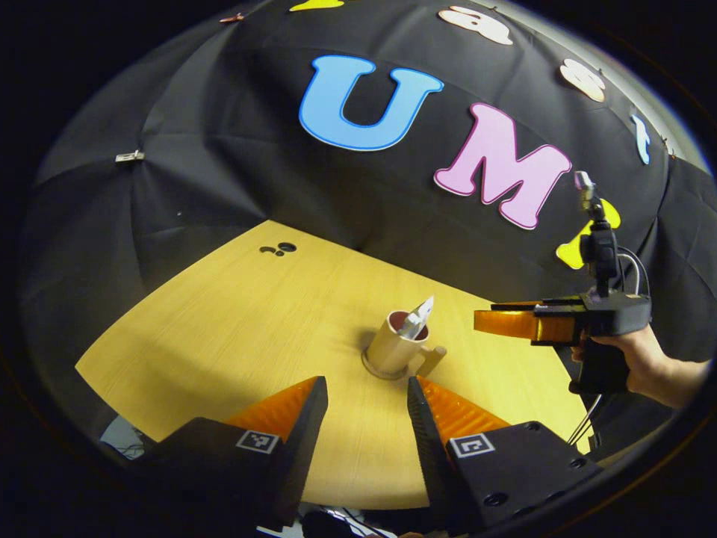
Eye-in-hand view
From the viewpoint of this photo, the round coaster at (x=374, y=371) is 37 cm away.
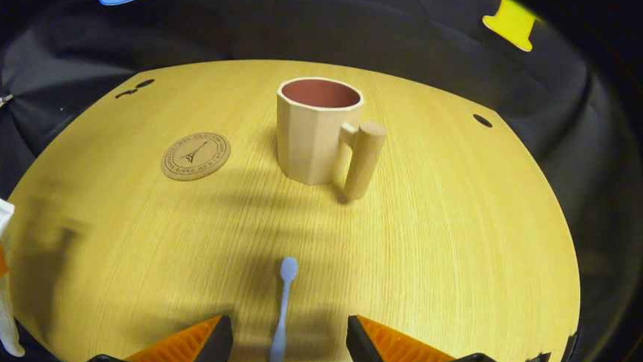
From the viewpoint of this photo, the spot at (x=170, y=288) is 15 cm away.
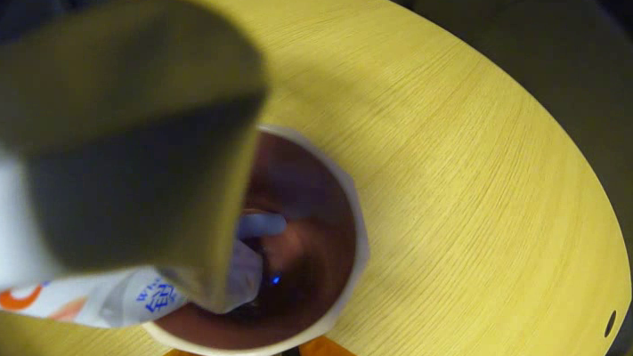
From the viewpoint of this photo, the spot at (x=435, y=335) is 17 cm away.
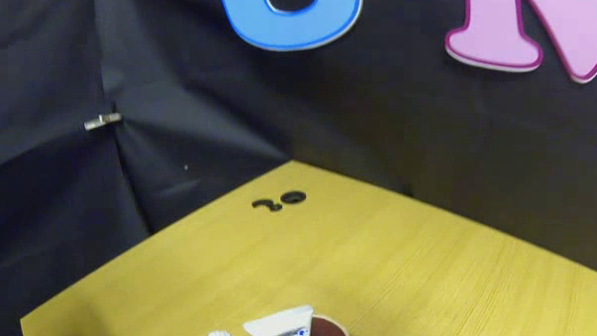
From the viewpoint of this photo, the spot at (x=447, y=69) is 40 cm away.
